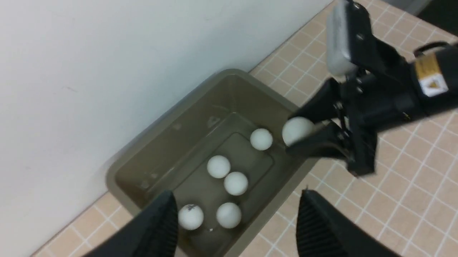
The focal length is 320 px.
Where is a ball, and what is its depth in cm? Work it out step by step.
Position in the image: (261, 139)
Opposite edges: (250, 139), (272, 139)
Span in the image = 272 - 250 = 22 px
True span ≈ 4.0 cm
Distance = focal length × true span / span in the image = 320 × 4.0 / 22 = 58.2 cm
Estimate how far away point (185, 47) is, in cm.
48.1
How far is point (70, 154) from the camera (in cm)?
43.8
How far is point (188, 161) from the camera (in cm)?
58.7
